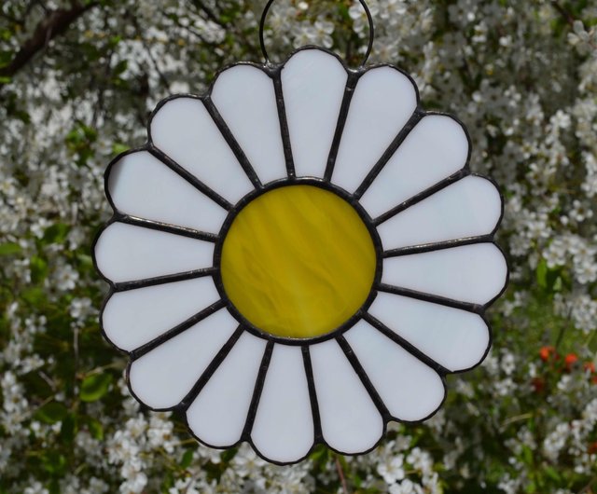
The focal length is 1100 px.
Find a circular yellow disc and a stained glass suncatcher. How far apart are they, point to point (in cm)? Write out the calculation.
Circular yellow disc: at (298, 261), depth ≈ 46.2 cm
Stained glass suncatcher: at (298, 256), depth ≈ 46.2 cm
Gap in the image plane ≈ 0.2 cm
Depth gap = 46.2 - 46.2 = 0.0 cm
Total distance = √(gap in the image plane² + depth gap²) = √(0.2² + 0.0²) = 0.2 cm
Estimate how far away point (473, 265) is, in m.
0.468
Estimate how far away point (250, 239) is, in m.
0.460
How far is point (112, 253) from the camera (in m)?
0.470
